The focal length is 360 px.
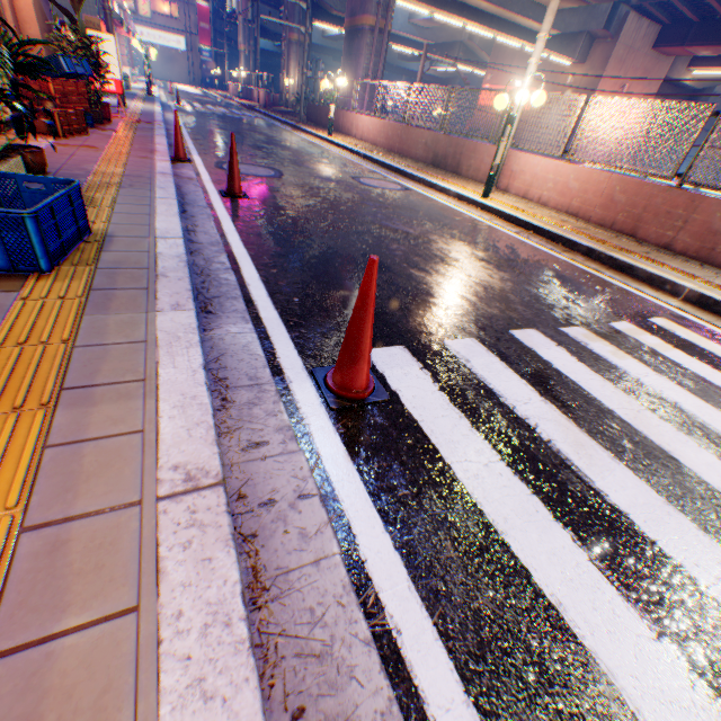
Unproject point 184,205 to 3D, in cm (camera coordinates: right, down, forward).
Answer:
(-235, -207, 481)

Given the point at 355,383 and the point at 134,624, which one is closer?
the point at 134,624

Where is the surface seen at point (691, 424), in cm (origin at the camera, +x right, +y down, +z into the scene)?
(239, 46, 261)

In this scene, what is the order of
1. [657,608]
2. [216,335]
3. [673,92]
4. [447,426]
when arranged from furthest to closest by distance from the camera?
1. [673,92]
2. [216,335]
3. [447,426]
4. [657,608]

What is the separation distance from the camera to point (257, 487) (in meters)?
1.60

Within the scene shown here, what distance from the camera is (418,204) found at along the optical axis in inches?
306

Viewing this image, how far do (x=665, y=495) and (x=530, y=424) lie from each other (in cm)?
76

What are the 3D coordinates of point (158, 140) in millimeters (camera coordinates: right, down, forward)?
(-4277, -4658, 7625)

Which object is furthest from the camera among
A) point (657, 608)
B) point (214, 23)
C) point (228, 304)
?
point (214, 23)

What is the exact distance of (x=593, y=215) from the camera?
7867mm

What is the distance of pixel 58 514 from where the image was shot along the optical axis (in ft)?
3.86

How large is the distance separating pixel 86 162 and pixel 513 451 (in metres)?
6.44

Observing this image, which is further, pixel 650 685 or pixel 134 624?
pixel 650 685

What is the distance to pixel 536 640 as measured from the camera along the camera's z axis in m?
1.30

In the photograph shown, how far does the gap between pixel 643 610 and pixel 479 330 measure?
2.22m

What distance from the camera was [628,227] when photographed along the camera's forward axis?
23.9 ft

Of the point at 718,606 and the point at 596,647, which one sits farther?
the point at 718,606

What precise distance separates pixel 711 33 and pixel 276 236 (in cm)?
3379

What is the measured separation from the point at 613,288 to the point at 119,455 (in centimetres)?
594

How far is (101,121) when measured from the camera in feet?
26.0

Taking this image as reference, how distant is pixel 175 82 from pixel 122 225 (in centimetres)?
6474

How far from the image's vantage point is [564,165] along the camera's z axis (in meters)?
8.30

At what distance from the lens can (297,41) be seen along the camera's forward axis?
28453 millimetres
